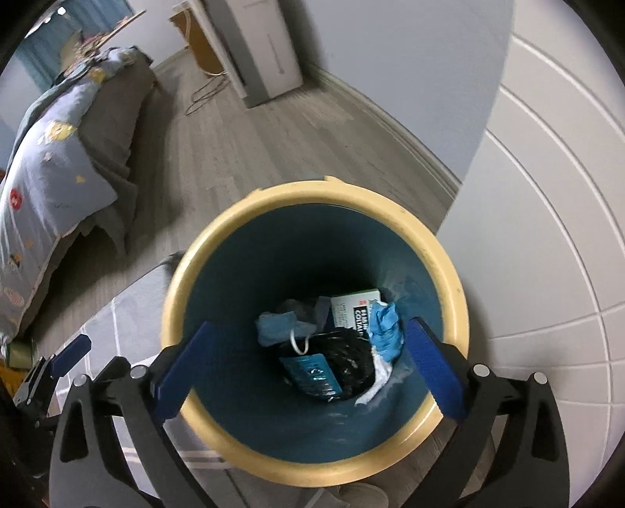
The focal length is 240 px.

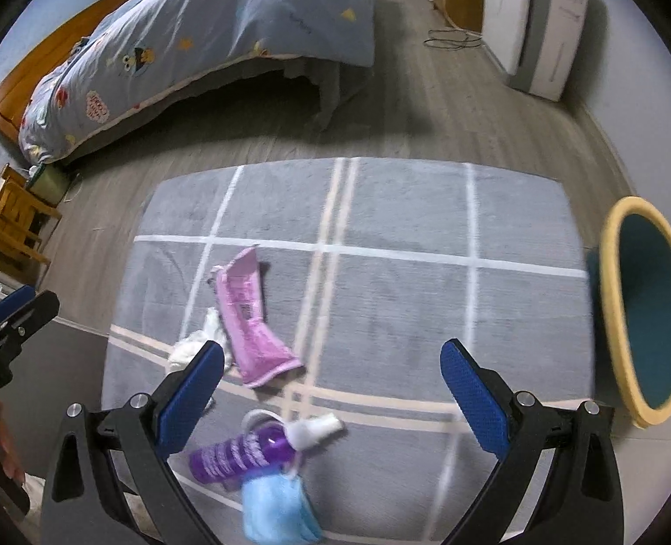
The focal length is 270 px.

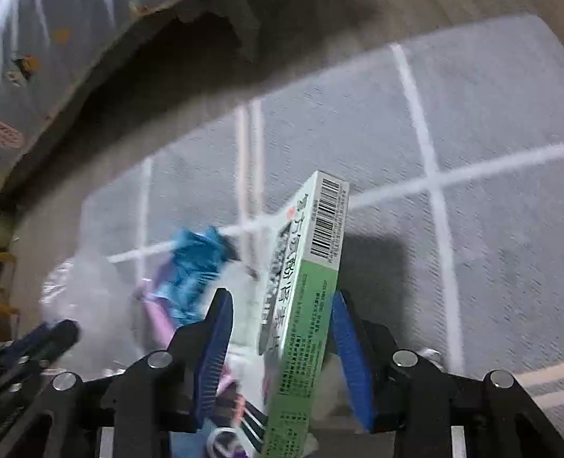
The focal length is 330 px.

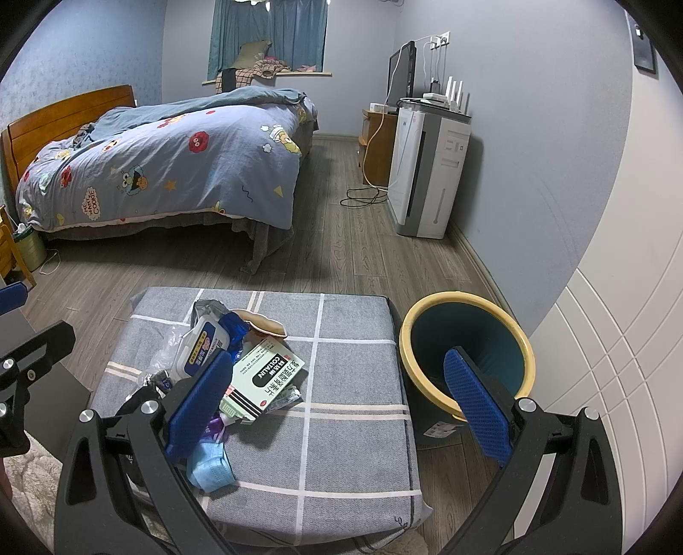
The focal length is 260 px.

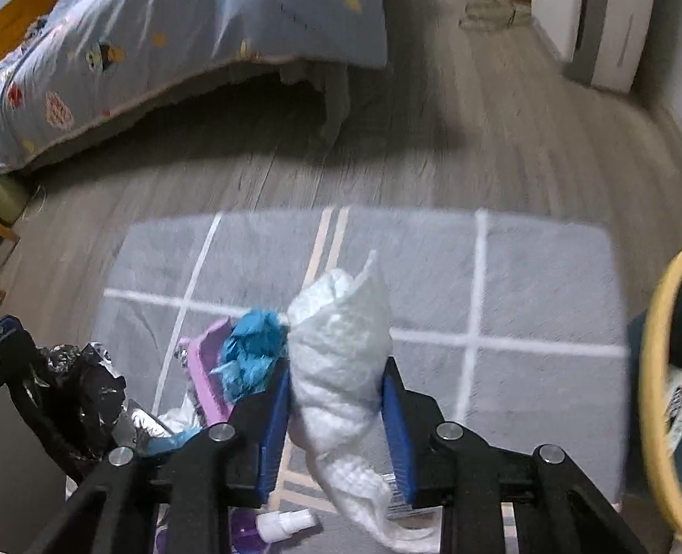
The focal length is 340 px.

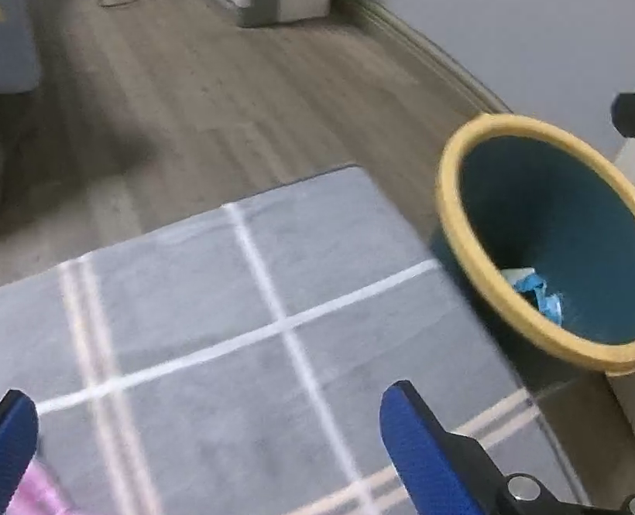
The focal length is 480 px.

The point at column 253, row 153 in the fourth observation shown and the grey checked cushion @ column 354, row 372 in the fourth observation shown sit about 26.4in from each other.
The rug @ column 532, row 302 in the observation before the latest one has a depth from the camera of 8.7in.
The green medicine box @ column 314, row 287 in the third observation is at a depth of 4.6in.
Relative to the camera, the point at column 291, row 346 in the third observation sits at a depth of 4.5in.
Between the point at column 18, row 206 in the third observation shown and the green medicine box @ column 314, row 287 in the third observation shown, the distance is 71.0in.
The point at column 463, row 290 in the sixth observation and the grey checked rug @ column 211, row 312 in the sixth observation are 7.4in apart.
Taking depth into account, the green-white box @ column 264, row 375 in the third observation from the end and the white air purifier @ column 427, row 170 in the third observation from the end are 38.7in apart.
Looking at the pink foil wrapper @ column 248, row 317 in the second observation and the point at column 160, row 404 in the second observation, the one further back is the pink foil wrapper @ column 248, row 317 in the second observation.
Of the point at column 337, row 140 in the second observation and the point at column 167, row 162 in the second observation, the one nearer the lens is the point at column 337, row 140 in the second observation.
